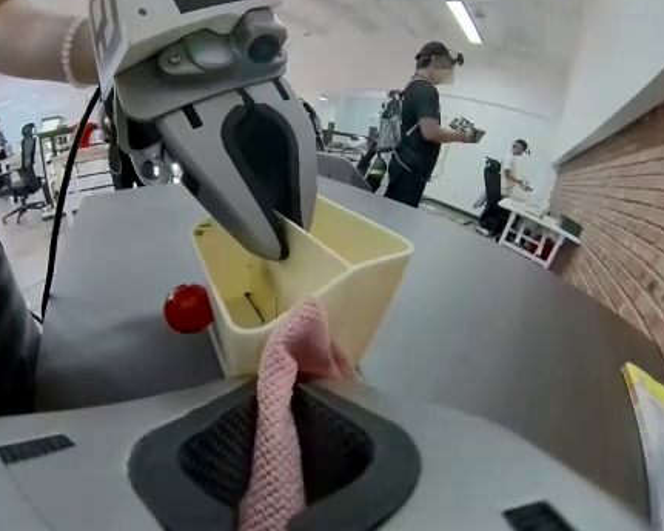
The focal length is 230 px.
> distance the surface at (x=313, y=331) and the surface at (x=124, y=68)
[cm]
14.9 cm
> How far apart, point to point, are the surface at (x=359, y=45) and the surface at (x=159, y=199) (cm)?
599.8 cm
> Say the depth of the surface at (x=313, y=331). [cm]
9.7 cm
